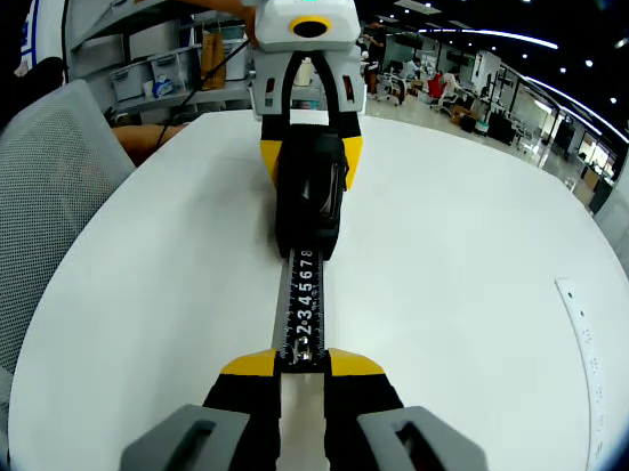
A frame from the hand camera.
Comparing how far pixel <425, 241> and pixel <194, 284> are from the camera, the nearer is pixel <194, 284>.
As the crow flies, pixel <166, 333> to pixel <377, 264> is 165 mm.
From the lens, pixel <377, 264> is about 188 mm away.
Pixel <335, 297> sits 163 mm from the camera.
